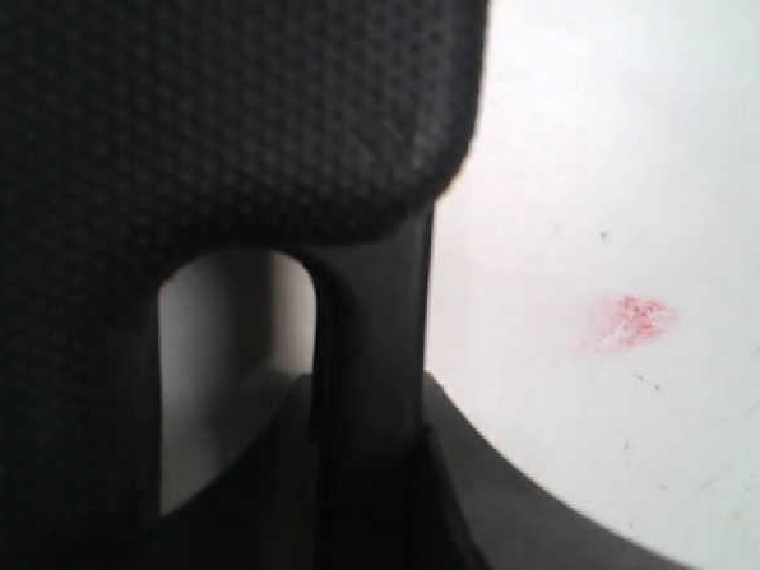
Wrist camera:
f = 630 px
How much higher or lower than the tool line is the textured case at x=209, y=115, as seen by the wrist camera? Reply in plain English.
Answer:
0.065 m up in the wrist view.
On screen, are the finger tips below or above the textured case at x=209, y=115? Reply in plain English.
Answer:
In the shot, the finger tips are below the textured case at x=209, y=115.
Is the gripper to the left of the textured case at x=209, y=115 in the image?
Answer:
nope
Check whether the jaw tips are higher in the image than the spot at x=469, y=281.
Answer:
Nope.
